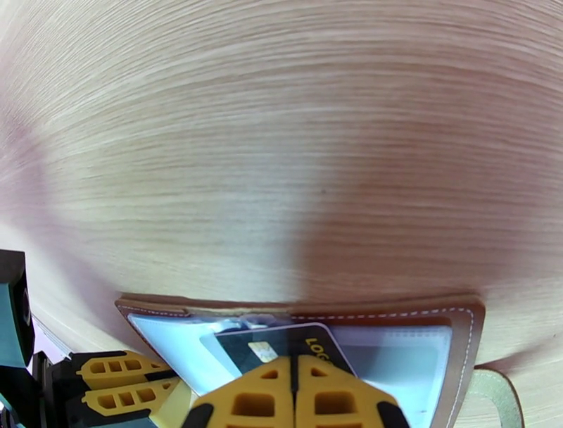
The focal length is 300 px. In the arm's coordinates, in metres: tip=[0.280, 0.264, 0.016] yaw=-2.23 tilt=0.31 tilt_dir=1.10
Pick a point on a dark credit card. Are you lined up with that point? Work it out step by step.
Dark credit card: pixel (281, 343)
Spot straight below the gripper: (305, 346)
Error right in the picture ≈ -0.007 m
Error up in the picture ≈ 0.006 m
Picture right, in the arm's axes = (cos(yaw), sin(yaw)) = (cos(-2.23), sin(-2.23)) = (-0.612, -0.790)
Picture up, in the arm's axes = (-sin(yaw), cos(yaw)) = (0.790, -0.612)
Move = error right × picture right + error up × picture up = -0.007 × (-0.612, -0.790) + 0.006 × (0.790, -0.612) = (0.009, 0.002) m
New position = tip + move = (0.280, 0.264) + (0.009, 0.002) = (0.289, 0.266) m
Distance to move = √(0.009² + 0.002²) = 0.009 m
Lined up (within 0.02 m)? 0.009 < 0.02, so yes
